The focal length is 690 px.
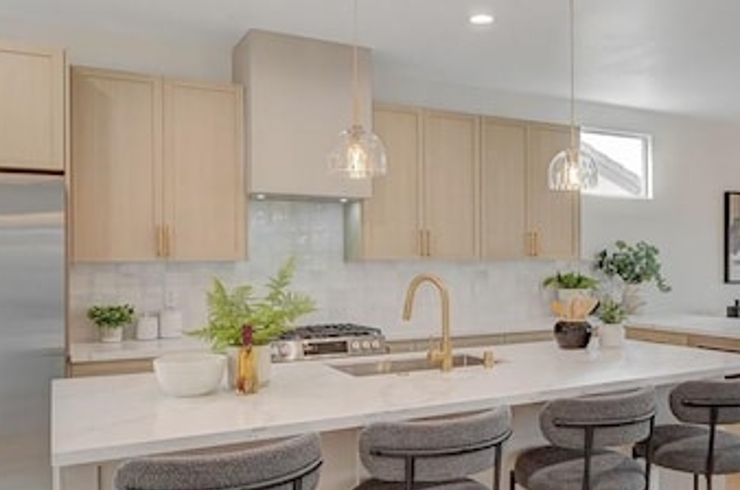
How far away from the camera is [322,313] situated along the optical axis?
4.80 metres

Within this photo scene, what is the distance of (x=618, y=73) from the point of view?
485 cm

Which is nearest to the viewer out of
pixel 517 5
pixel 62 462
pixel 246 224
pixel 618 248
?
pixel 62 462

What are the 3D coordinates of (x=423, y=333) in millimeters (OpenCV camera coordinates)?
(385, 617, 4738)

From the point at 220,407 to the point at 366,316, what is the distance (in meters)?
2.78

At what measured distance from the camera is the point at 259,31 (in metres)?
4.24

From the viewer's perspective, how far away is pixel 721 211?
254 inches

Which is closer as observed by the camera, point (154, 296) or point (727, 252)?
point (154, 296)

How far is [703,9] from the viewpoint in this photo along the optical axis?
360 cm

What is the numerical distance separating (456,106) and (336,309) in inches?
71.3

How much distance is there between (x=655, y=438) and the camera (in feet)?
8.77

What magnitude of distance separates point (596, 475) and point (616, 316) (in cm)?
117

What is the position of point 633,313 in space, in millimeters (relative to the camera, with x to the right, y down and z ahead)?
(2272, 592, 5665)

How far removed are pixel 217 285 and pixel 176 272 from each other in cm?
215

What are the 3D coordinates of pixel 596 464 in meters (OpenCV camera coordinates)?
(0.82, 0.80, 2.38)

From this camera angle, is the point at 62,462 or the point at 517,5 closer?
the point at 62,462

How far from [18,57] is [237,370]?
88.6 inches

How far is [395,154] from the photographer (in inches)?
185

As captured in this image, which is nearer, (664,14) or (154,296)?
(664,14)

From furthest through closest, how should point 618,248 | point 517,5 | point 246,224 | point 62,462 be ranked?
point 618,248 → point 246,224 → point 517,5 → point 62,462

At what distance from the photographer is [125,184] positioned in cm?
408

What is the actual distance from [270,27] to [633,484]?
3.18m

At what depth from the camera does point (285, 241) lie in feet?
15.5
